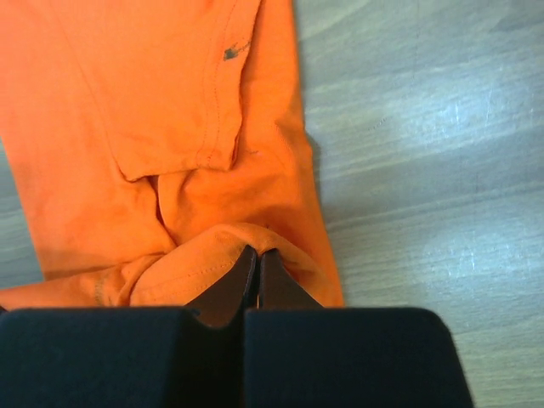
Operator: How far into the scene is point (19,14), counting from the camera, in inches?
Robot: About 8.3 in.
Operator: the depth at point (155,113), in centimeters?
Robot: About 19.2 cm.
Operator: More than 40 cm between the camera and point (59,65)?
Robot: No.
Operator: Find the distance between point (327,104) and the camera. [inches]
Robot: About 6.8 in.
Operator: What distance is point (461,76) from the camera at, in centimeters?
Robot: About 15.5 cm.
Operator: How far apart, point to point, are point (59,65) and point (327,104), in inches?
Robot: About 6.8 in.
